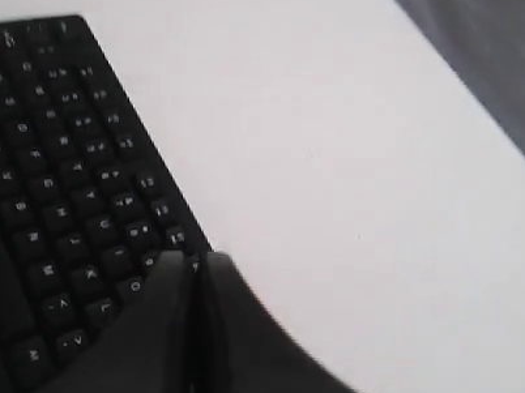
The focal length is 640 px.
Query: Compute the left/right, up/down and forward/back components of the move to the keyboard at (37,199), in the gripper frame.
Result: Left: 3.1 inches, then down: 2.7 inches, then forward: 8.3 inches
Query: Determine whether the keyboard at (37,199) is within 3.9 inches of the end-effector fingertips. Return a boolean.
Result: False
